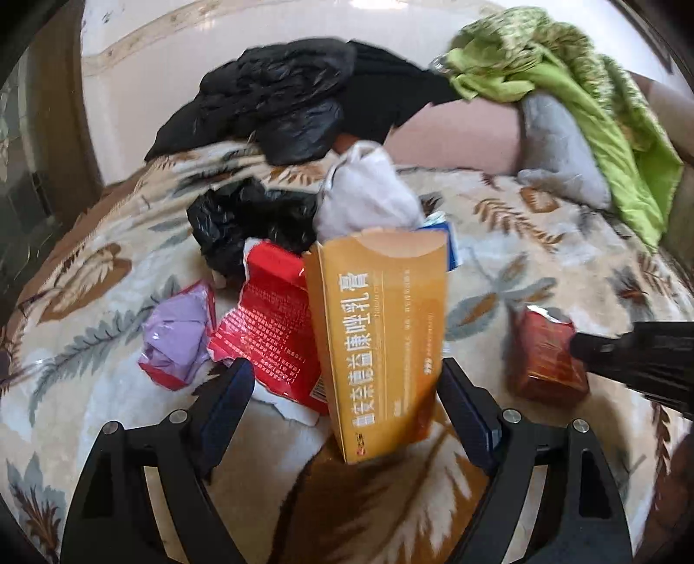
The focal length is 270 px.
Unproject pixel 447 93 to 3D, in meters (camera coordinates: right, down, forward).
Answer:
(0.237, -0.454, 0.463)

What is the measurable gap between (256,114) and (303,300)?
0.470 metres

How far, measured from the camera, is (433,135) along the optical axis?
0.487 meters

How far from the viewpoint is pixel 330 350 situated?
91 millimetres

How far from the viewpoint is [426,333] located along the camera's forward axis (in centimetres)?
9.8

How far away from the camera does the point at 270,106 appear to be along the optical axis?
1.332ft

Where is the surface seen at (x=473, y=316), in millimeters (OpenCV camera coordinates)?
(101, 21, 194)

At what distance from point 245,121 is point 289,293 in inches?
18.81

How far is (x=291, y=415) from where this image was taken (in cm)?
13.3

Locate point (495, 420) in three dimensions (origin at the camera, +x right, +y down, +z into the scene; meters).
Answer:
(0.047, 0.041, 0.067)

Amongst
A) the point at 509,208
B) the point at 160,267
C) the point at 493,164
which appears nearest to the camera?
the point at 160,267

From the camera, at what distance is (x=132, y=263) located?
0.237 metres

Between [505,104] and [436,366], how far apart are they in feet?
2.368

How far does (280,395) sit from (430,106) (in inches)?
23.93

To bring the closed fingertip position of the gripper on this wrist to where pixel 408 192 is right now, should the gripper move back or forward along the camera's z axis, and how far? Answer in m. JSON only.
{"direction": "forward", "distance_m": 0.026}

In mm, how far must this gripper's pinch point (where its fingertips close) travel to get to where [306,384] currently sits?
27

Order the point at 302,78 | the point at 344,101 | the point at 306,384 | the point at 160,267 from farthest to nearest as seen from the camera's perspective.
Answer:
the point at 344,101 > the point at 302,78 > the point at 160,267 > the point at 306,384

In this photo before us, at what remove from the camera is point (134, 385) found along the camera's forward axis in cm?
13.3

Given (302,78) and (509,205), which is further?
(302,78)

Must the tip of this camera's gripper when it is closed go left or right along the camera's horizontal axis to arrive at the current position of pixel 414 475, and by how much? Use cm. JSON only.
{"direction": "right", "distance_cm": 3.5}

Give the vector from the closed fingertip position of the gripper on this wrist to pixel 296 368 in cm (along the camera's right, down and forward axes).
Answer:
(-2.6, 0.8, 0.8)

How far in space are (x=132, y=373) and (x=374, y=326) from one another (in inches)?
6.93

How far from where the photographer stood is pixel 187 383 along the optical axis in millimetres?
140

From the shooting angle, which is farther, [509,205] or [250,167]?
[250,167]

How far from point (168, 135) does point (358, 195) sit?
2.052ft

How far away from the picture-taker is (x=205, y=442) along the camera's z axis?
0.062m
